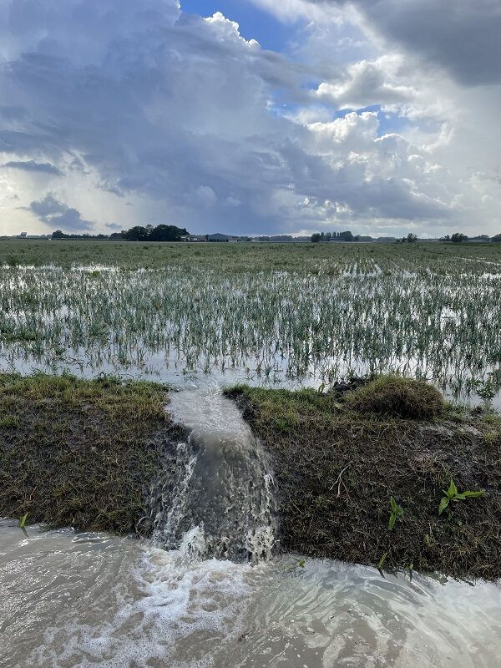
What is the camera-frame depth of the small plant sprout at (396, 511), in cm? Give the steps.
Edges: (392, 496), (390, 530)
True span parallel to the image plane ≈ 33.4 cm
Apparent span = √((392 - 390)² + (530 - 496)²) = 34 px
Focal length ≈ 450 px
Depth = focal length × true span / apparent span = 450 × 33.4 / 34 = 442.1 cm
